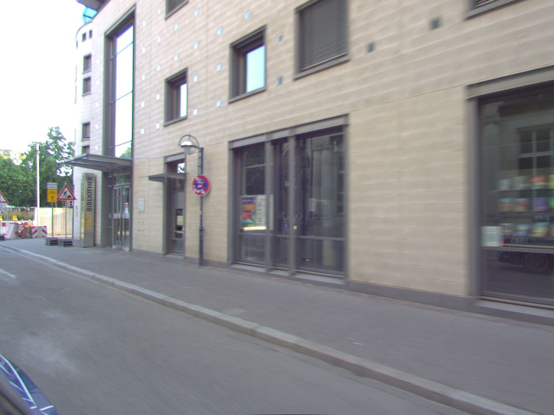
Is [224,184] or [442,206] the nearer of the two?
[442,206]

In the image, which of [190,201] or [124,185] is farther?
[124,185]

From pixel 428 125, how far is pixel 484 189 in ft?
4.31

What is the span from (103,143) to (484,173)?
15599mm

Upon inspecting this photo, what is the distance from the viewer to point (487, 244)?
16.7 feet

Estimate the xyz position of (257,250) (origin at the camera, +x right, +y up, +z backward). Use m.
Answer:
(-0.55, -1.16, -9.53)

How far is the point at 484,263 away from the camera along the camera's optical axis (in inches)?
203

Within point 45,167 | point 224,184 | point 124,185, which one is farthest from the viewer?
point 45,167

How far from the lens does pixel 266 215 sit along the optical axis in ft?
27.4

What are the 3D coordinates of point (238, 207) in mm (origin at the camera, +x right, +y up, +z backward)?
(-1036, -4, -9329)

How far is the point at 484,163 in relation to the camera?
5128 millimetres

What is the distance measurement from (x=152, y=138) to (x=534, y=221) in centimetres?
1142

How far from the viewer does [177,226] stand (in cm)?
1159

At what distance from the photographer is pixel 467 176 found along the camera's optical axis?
16.9 feet

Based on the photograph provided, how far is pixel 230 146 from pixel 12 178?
2047 inches

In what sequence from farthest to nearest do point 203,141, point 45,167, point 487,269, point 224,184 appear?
point 45,167 → point 203,141 → point 224,184 → point 487,269

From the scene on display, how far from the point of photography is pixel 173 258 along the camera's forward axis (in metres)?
11.3

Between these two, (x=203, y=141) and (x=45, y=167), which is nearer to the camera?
(x=203, y=141)

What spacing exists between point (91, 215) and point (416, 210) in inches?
595

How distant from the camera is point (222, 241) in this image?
30.9ft

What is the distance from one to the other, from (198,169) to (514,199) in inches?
314

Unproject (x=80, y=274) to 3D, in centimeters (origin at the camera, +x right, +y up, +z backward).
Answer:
(-538, -178, -972)

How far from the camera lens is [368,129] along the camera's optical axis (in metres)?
6.33
